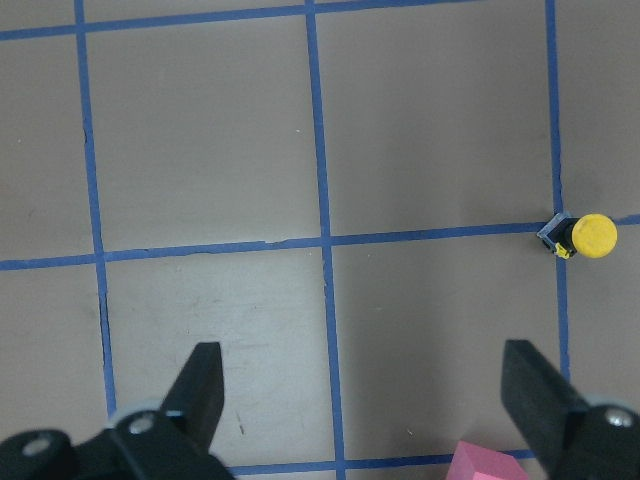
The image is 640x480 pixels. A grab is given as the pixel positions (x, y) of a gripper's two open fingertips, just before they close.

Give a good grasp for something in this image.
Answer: [[575, 266], [581, 202]]

